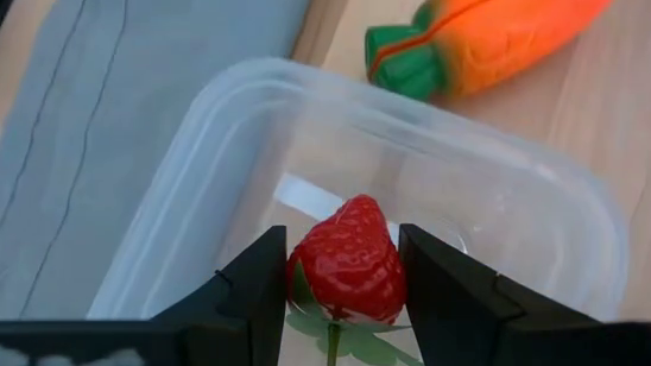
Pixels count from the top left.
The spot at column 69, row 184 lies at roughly 0.154 m from the camera.
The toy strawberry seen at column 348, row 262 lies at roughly 0.081 m from the camera.
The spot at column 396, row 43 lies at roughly 0.122 m from the camera.
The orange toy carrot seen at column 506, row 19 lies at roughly 0.119 m from the camera.
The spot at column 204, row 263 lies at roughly 0.147 m from the camera.
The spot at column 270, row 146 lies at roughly 0.152 m from the camera.
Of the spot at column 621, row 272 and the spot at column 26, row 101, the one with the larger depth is the spot at column 26, row 101.
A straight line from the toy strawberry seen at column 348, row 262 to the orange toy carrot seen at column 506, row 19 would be 0.092 m long.
